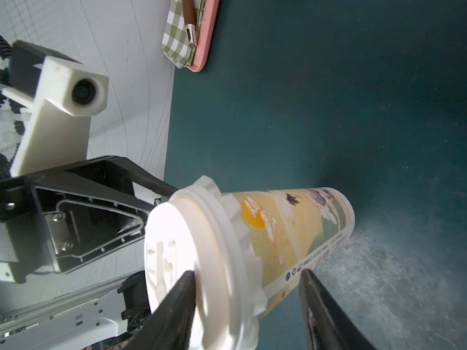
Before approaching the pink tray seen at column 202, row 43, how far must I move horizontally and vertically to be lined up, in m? left by 0.082 and up by 0.129
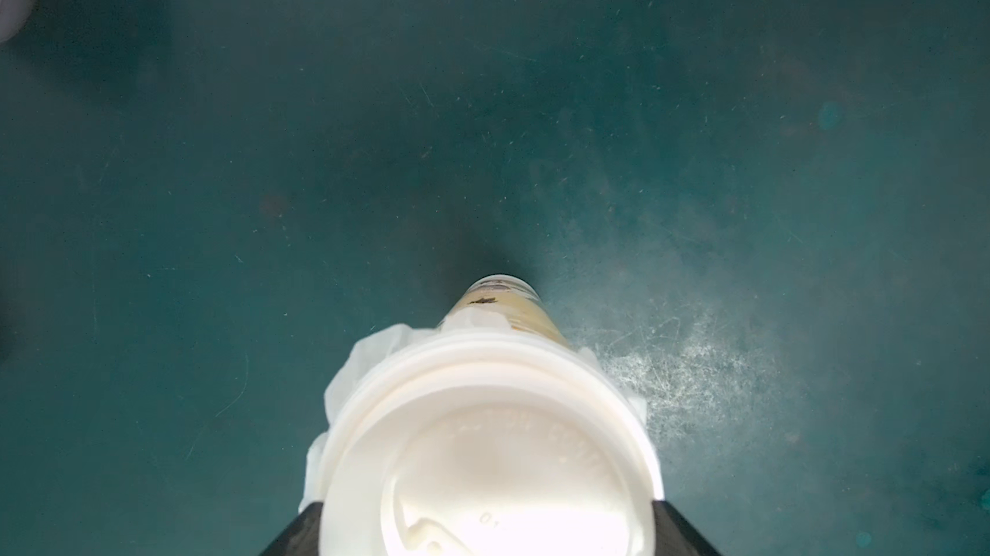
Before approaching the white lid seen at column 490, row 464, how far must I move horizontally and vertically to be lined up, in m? right by 0.001 and up by 0.020
